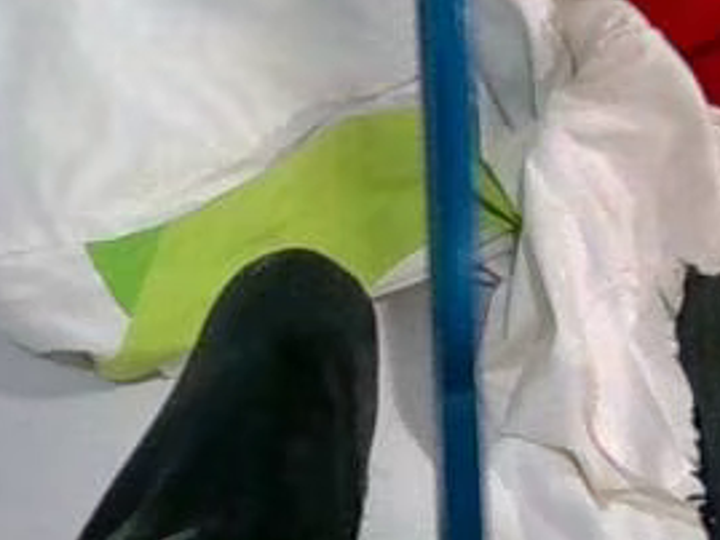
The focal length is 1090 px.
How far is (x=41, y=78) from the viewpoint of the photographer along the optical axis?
0.291m

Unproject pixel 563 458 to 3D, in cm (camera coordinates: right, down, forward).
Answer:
(6.5, 6.0, 34.0)

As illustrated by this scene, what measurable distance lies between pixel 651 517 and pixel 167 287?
165 mm

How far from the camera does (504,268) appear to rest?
37.6cm

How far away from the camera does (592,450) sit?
33.6 centimetres

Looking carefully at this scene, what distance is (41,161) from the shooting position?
285 mm

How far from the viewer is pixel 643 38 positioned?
0.361 meters

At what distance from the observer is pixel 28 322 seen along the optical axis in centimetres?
27.1

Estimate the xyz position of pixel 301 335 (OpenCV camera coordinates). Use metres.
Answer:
(-0.005, 0.005, 0.086)

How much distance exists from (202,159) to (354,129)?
5.6cm

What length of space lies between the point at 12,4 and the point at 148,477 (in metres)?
0.249

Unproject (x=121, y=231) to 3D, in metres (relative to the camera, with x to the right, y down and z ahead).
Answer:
(-0.063, -0.010, 0.294)

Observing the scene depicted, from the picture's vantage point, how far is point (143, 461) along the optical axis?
0.074 meters

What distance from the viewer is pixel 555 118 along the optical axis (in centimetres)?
36.5

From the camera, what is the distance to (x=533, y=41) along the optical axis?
37.5 centimetres
